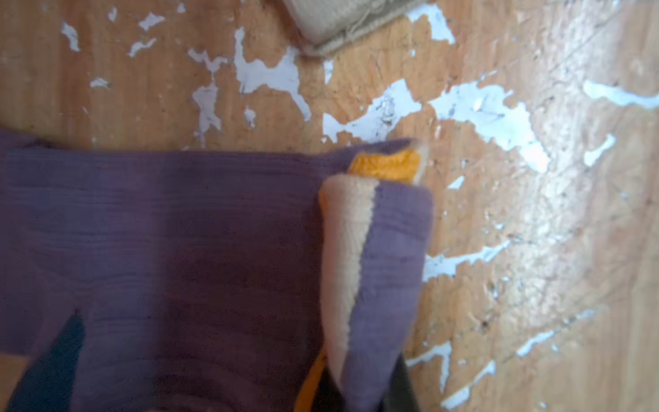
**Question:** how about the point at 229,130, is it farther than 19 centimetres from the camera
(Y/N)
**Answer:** N.

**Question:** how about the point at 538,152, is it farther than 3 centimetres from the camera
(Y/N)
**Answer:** Y.

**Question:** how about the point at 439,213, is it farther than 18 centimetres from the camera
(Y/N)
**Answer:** N.

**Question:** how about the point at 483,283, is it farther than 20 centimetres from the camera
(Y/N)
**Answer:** N.

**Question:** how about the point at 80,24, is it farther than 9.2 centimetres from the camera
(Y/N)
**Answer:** Y.

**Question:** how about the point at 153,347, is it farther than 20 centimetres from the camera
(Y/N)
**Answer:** N.

